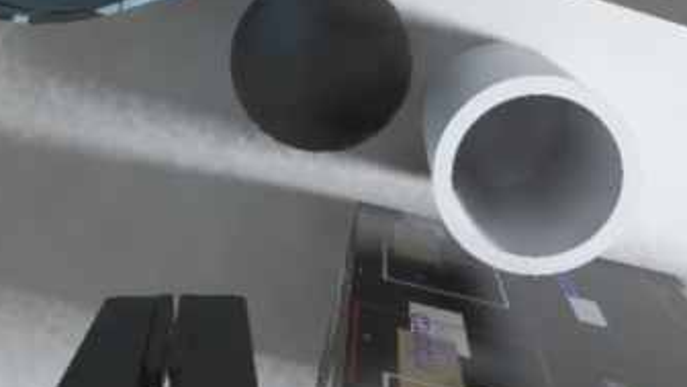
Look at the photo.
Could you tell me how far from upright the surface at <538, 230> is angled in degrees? about 0 deg
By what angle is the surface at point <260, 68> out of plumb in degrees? about 54 deg
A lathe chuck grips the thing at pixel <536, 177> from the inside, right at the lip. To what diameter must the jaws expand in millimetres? about 40 mm
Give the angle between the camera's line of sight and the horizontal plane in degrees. about 75 deg
